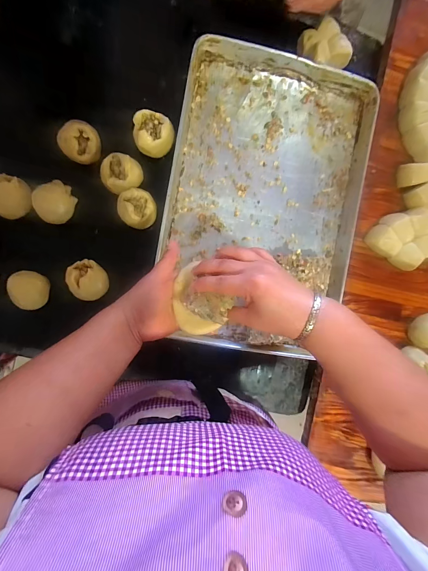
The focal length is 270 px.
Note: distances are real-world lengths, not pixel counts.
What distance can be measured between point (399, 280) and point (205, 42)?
0.66 m

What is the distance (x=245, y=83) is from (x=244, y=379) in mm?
654

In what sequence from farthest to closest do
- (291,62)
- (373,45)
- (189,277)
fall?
(373,45) → (291,62) → (189,277)

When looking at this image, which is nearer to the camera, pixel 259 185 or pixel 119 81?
pixel 259 185

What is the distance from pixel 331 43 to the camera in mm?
581

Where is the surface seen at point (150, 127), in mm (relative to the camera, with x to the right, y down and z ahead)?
(-125, -309, 534)

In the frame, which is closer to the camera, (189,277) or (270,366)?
(189,277)

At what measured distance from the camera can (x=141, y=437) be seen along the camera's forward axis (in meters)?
0.26

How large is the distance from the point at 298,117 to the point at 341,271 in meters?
0.35

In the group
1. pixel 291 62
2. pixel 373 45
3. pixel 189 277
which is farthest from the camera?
pixel 373 45

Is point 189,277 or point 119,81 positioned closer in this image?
point 189,277

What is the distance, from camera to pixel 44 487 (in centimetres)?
19.4

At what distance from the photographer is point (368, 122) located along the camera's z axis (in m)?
0.60

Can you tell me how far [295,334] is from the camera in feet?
1.00

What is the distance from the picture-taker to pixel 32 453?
0.26 meters

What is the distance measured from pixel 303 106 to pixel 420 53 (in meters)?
0.32

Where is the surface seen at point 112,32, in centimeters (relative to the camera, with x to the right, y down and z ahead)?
(-24.0, -59.5, 64.3)

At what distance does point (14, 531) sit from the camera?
0.16 metres

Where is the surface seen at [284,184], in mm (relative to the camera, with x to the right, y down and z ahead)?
(159, -227, 616)

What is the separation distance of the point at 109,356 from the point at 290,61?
0.67 m

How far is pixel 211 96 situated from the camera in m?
0.58

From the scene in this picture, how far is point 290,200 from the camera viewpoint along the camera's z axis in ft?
2.04

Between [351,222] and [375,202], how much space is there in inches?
3.07
